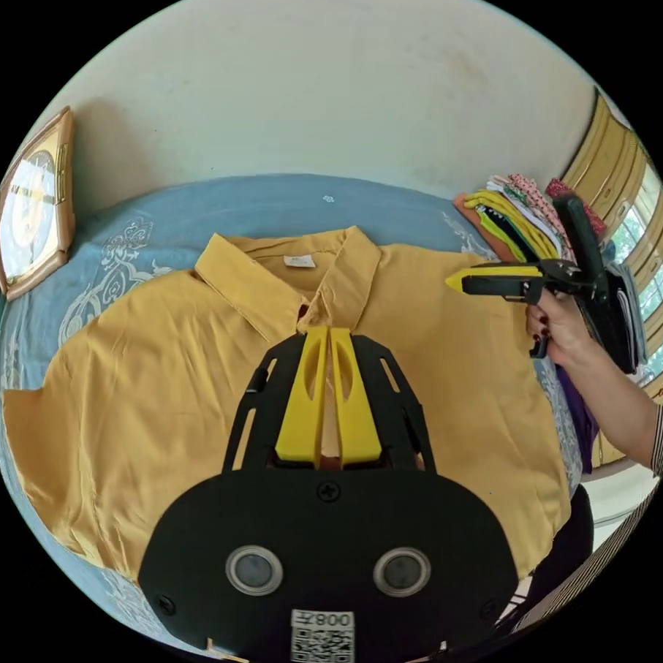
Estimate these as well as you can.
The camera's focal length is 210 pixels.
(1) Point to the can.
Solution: not in frame
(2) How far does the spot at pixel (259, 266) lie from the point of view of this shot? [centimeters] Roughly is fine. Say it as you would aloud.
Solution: twenty-four centimetres
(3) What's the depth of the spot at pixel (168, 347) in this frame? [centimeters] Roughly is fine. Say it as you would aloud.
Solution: twenty-one centimetres
